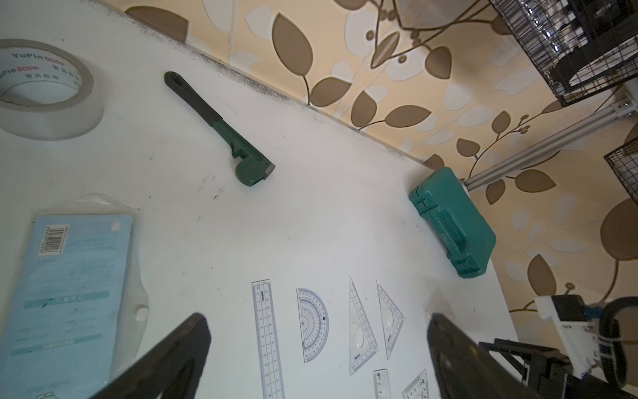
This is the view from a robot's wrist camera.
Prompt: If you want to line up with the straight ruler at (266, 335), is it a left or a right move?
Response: left

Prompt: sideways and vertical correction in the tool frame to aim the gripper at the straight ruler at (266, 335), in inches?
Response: left: 3 in, down: 8 in

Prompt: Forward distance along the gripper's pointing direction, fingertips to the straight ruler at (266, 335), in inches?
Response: approx. 5 in

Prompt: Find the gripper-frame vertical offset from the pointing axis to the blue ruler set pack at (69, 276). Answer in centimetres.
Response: down: 8 cm

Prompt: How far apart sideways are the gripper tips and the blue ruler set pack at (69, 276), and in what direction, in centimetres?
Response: left: 25 cm

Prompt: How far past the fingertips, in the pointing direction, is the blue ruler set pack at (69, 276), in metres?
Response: approx. 0.11 m

